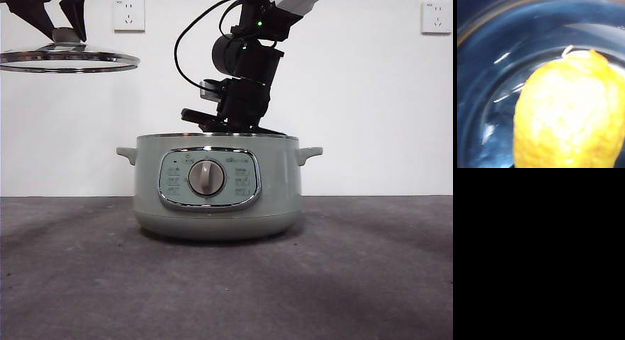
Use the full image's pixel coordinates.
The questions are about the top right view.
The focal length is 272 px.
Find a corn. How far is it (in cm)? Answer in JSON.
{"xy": [569, 154], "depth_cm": 8.4}
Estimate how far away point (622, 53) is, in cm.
16.4
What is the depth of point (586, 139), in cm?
8.3
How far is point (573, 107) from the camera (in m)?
0.08
